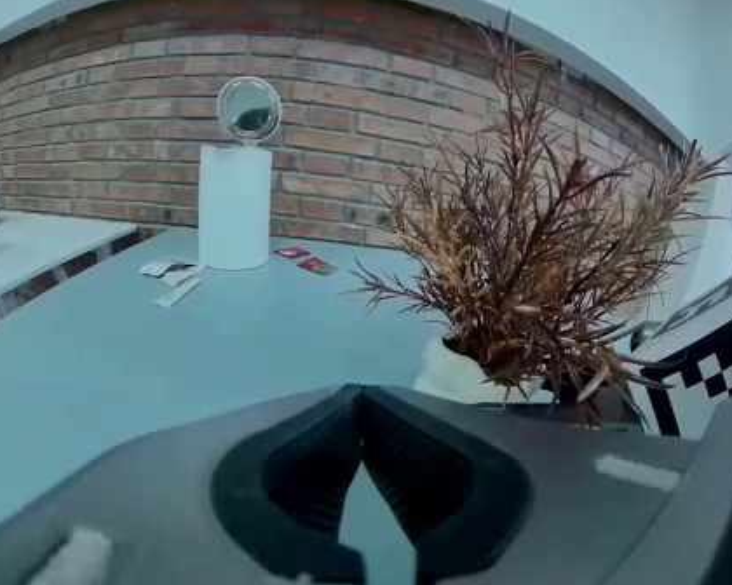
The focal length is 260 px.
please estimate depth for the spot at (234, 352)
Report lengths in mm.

Close to 258 millimetres.

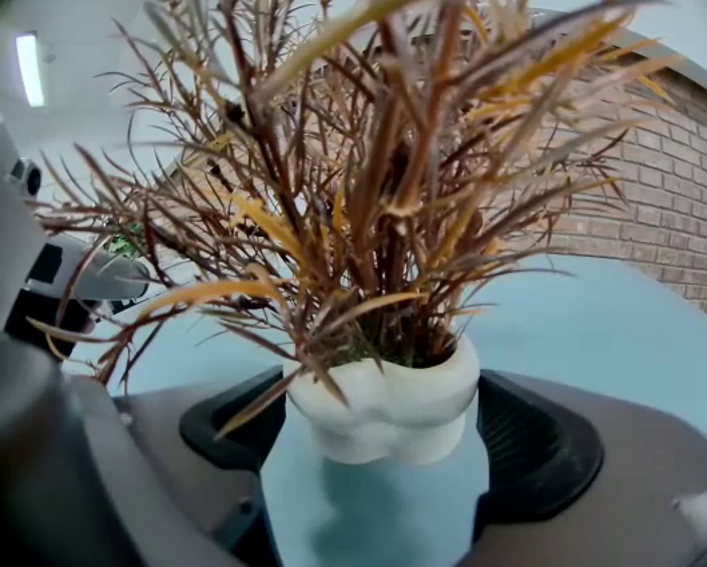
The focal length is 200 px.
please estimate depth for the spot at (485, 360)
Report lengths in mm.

Close to 153 millimetres.

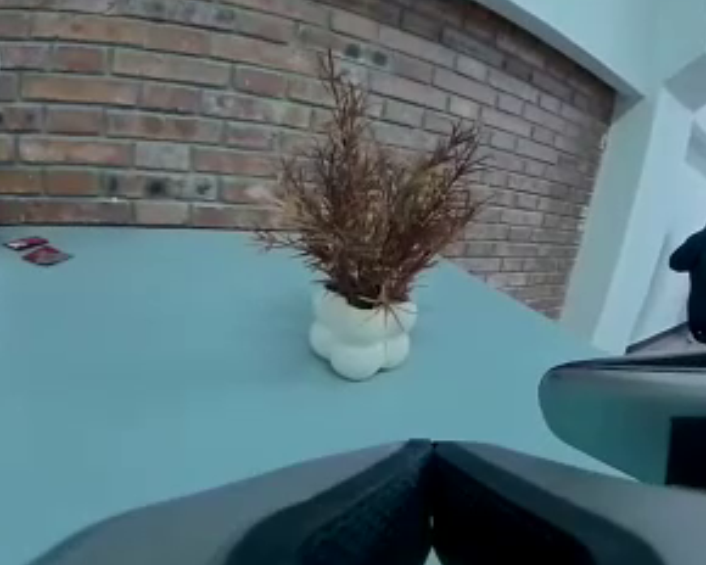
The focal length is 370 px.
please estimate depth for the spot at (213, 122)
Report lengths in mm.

Close to 698 millimetres.

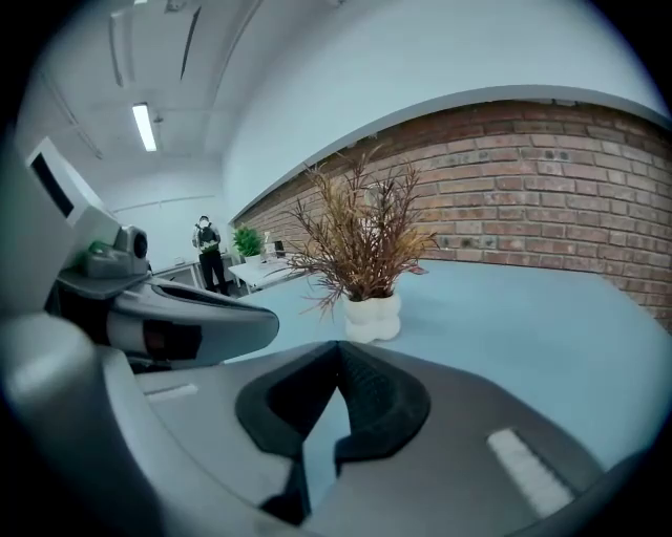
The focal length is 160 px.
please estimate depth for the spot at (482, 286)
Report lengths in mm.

Close to 338 millimetres.

